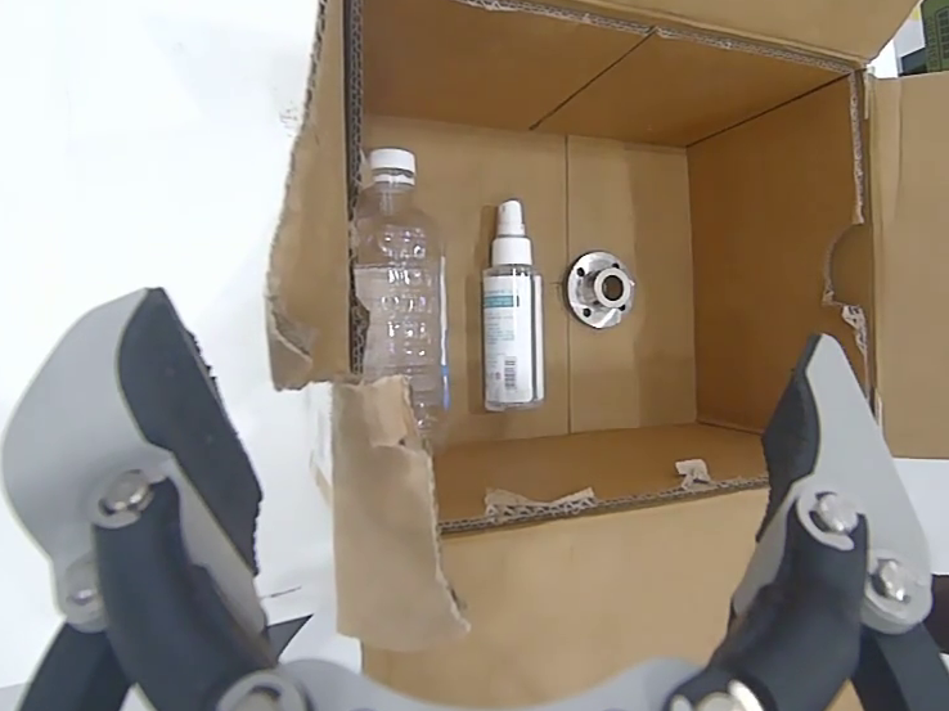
(1) the spray bottle at (515,314), width
Solution: 4.1 centimeters.
(2) Looking at the small round metal fitting at (603,287), how wide is it?
Solution: 5.3 centimeters.
(3) What's your best estimate of how long the spray bottle at (515,314) is?
Solution: 14.1 centimeters.
(4) Can you tell how far the spray bottle at (515,314) is from the camera?
Solution: 40.2 centimeters.
(5) What depth would a depth sensor at the camera report for the open box at (596,579)?
Solution: 26.5 centimeters.
